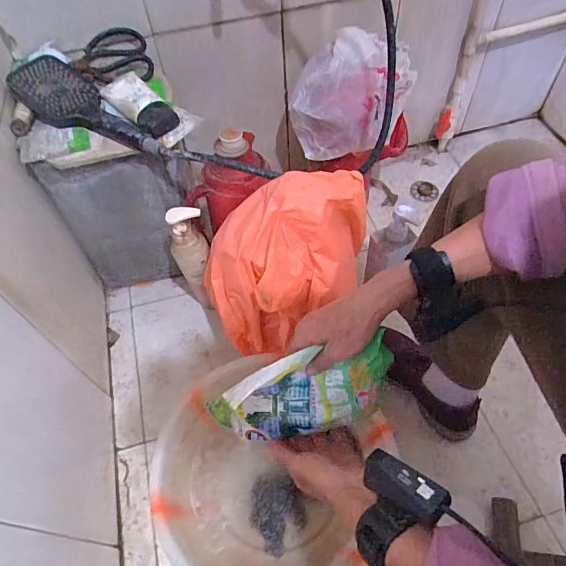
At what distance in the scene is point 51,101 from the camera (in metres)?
0.671

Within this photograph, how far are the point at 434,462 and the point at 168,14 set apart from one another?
2.940 feet

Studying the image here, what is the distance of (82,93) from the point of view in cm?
69.2

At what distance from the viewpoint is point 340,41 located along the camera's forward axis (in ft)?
2.442

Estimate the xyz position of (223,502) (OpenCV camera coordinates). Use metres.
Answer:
(-0.093, 0.344, 0.679)

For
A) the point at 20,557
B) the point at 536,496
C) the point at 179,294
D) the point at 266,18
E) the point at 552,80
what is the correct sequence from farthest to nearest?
1. the point at 552,80
2. the point at 179,294
3. the point at 266,18
4. the point at 536,496
5. the point at 20,557

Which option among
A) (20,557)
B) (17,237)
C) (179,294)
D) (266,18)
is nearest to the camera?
(20,557)

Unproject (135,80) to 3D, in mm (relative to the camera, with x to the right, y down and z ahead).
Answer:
(-245, -337, 721)

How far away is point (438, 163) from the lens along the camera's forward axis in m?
1.100

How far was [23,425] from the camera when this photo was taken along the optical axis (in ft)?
1.629

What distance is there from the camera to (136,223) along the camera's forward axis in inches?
31.10

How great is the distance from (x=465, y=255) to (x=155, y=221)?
57.0 centimetres

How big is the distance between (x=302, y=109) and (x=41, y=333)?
576 millimetres

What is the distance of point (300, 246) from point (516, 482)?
19.99 inches

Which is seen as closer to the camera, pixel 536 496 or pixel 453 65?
pixel 536 496

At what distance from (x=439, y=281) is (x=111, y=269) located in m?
0.673

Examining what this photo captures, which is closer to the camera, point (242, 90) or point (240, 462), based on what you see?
point (240, 462)

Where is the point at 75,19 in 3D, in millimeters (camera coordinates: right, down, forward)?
(-362, -461, 756)

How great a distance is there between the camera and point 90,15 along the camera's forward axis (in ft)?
2.475

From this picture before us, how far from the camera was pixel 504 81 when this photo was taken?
1.023 meters

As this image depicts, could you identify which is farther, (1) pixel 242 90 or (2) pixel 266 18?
(1) pixel 242 90

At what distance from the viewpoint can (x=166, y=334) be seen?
2.816 ft

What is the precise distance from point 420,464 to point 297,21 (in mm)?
866
